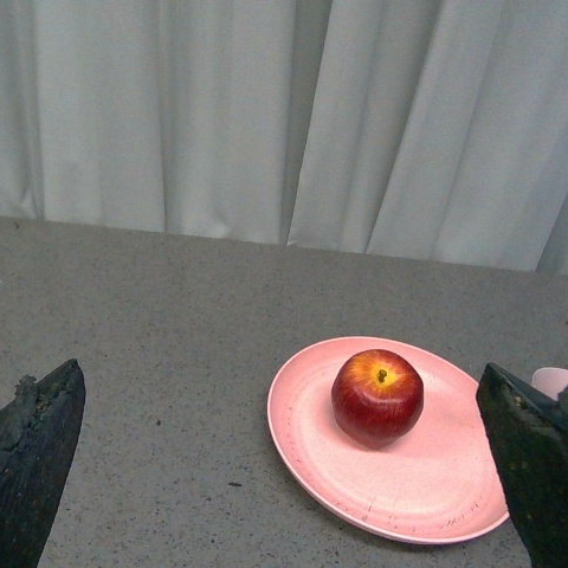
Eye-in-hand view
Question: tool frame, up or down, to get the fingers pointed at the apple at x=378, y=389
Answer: Down.

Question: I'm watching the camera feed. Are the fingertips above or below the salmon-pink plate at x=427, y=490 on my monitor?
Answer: Above.

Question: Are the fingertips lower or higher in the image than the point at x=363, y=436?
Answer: Higher.

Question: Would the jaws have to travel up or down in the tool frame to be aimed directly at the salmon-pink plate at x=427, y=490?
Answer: Down.

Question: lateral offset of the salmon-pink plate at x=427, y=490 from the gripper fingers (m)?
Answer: Right: 0.154 meters.

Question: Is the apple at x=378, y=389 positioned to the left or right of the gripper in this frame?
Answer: Right.

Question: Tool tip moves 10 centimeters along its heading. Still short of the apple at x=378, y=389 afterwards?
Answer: Yes.

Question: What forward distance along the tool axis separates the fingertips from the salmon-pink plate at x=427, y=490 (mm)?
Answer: About 179 millimeters.

